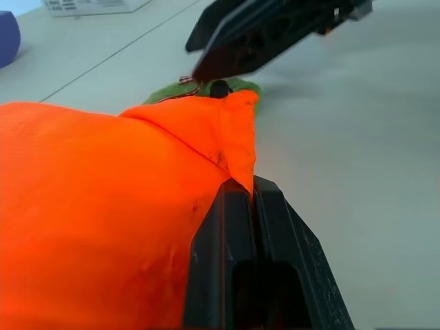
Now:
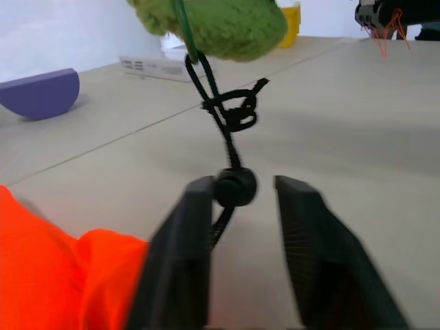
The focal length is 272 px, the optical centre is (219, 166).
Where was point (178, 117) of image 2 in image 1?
[147, 42]
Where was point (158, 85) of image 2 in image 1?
[102, 21]
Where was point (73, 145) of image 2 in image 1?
[50, 88]
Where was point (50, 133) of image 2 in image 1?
[9, 86]
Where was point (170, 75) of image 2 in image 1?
[111, 8]
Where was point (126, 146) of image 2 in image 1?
[111, 75]
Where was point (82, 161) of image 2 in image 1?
[72, 97]
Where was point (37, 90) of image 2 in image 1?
out of view
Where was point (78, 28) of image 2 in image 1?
out of view
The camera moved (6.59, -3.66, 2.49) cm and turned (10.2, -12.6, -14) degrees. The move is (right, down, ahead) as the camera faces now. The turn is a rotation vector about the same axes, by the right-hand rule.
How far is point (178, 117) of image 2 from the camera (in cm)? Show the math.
Same point in image 1: (147, 42)
Lens distortion: small
With the camera's turn undone = (147, 42) rotated by (-10.2, 12.6, 14) degrees = (234, 93)
Shift in x = 234 - 178 = 56 px
Pixels from centre = 234 - 219 = 15 px
Depth = (focal length · move right - pixels from centre · move ahead) / shift = (272 · 6.59 - 15 · 2.49) / 56 = (1792.48 - 37.35) / 56 = 1755.13 / 56 = 31.3 cm
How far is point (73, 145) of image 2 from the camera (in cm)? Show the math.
Same point in image 1: (50, 88)
Lens distortion: small
With the camera's turn undone = (50, 88) rotated by (-10.2, 12.6, 14) degrees = (143, 116)
Shift in x = 143 - 73 = 70 px
Pixels from centre = 143 - 219 = -76 px
Depth = (focal length · move right - pixels from centre · move ahead) / shift = (272 · 6.59 - (-76) · 2.49) / 70 = (1792.48 - (-189.24)) / 70 = 1981.72 / 70 = 28.3 cm
